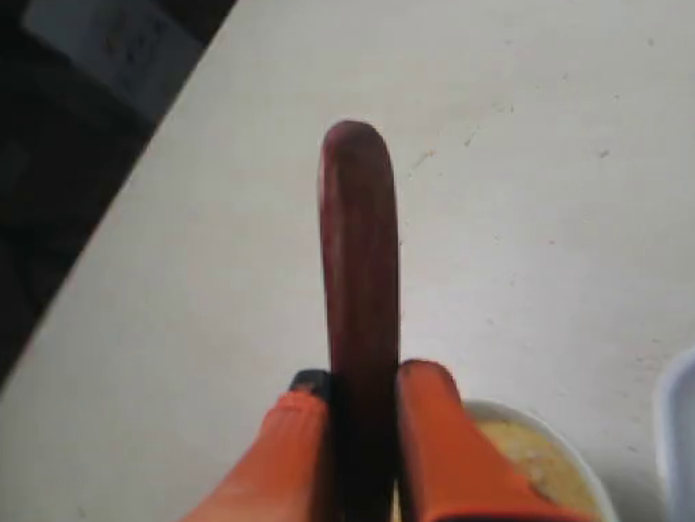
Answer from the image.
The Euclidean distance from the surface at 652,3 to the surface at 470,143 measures 13.6 centimeters.
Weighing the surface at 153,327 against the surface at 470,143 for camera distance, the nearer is the surface at 470,143.
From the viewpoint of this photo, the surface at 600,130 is 38.3 centimeters away.
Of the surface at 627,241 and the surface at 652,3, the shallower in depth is the surface at 627,241.
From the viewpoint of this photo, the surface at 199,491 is 44.0 centimeters away.
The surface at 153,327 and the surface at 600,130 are 36.9 centimeters apart.
